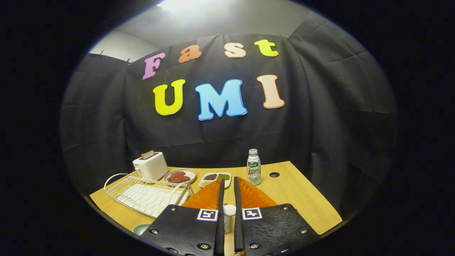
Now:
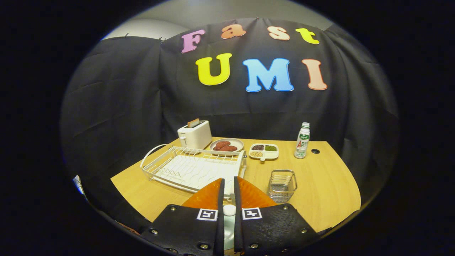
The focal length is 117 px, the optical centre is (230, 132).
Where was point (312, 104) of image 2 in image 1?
[270, 124]
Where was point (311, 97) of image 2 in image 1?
[268, 117]
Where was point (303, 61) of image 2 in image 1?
[257, 78]
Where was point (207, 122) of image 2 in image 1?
[160, 153]
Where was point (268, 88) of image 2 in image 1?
[220, 114]
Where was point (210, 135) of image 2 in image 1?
[165, 166]
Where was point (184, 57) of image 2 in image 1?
[144, 84]
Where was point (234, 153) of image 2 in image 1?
[182, 184]
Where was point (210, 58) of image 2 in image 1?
[166, 85]
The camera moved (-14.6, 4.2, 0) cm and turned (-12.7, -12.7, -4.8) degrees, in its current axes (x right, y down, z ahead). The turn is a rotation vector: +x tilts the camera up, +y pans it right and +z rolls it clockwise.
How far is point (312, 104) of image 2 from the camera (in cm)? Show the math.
In image 1: (270, 124)
Lens distortion: too large to triangulate
Depth: about 67.3 cm
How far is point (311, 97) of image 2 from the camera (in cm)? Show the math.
In image 1: (268, 117)
Lens distortion: too large to triangulate
Depth: about 65.9 cm
